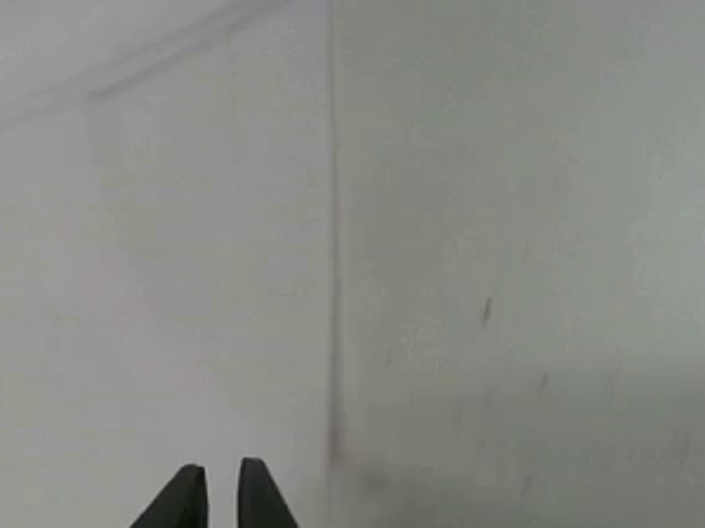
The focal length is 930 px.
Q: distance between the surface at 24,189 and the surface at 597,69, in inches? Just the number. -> 6.5
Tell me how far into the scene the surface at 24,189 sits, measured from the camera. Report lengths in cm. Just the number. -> 27.3
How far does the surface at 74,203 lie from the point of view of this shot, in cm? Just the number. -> 26.5
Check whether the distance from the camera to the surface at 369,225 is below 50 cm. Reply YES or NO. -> YES
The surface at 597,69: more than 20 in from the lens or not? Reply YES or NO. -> NO
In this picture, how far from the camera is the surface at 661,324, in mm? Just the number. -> 201
